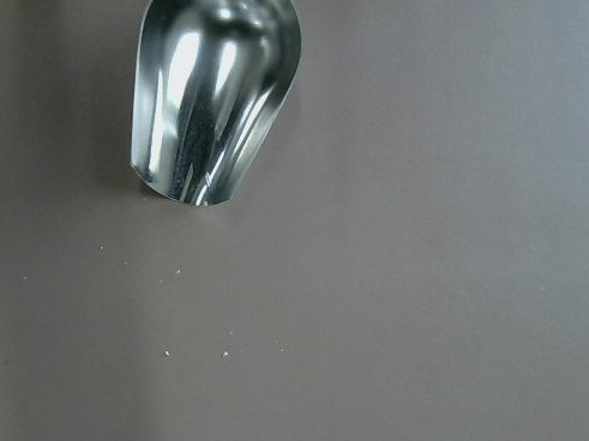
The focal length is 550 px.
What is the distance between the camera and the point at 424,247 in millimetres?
384

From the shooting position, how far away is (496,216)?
38.9 centimetres

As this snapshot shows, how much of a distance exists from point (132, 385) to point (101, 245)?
97 mm

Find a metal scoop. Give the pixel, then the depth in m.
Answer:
(211, 110), 0.349 m

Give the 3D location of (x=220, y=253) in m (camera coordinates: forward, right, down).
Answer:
(0.370, -0.050, 0.022)

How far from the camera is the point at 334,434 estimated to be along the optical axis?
376 mm

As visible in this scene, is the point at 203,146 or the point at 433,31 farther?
the point at 433,31

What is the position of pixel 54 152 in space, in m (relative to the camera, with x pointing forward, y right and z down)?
(0.360, -0.158, -0.045)

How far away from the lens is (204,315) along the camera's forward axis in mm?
368

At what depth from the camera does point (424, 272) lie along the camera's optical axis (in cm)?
38.4

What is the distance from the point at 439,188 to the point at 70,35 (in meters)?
0.267

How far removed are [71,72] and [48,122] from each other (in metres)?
0.036

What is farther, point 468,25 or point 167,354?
point 468,25

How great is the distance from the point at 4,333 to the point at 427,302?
0.936ft

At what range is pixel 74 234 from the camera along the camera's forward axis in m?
0.360

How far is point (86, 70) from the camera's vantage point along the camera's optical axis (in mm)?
363

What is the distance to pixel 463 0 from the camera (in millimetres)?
390

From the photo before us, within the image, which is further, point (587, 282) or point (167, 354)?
point (587, 282)
